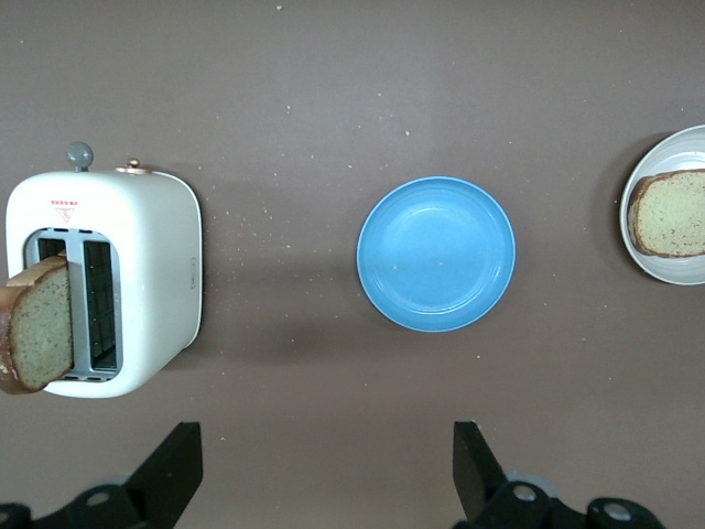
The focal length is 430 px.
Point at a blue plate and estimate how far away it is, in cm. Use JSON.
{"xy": [436, 250], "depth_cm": 55.1}
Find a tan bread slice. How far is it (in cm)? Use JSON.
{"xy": [35, 303], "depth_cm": 35.8}
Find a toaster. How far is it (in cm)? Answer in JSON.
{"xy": [126, 223], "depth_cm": 38.8}
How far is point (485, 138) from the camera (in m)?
0.532
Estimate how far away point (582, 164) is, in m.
0.540
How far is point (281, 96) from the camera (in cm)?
51.8
